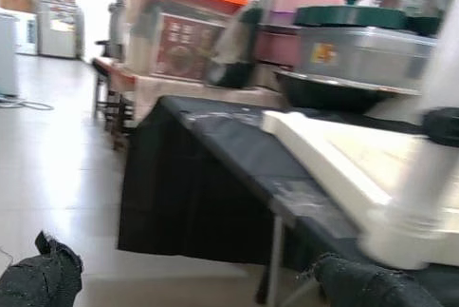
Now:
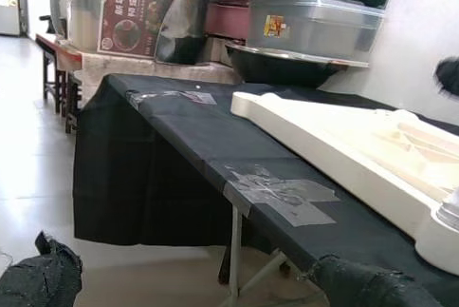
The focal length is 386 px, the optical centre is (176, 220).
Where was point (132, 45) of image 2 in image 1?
[184, 69]
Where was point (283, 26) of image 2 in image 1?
[331, 54]
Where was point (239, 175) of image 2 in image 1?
[285, 190]
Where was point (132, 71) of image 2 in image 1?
[183, 93]
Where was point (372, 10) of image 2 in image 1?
[424, 40]
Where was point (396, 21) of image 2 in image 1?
[449, 50]
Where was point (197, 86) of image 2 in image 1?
[245, 109]
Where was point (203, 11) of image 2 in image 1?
[253, 39]
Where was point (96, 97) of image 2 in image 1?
[149, 116]
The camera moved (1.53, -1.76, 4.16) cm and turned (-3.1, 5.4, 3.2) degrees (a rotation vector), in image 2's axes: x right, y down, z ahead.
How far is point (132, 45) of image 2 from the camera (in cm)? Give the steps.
Same point in image 1: (184, 69)
Lens distortion: small
With the camera's turn undone = (184, 69) rotated by (3.1, -5.4, -3.2) degrees = (138, 45)
Disparity in x = 138 - 132 = 6 px, too small to triangulate
Estimated depth ≈ 127.4 cm
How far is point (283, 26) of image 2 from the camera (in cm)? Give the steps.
Same point in image 1: (331, 54)
Lens distortion: small
With the camera's turn undone = (331, 54) rotated by (3.1, -5.4, -3.2) degrees = (284, 27)
Disparity in x = 284 - 283 = 1 px, too small to triangulate
Estimated depth ≈ 114.7 cm
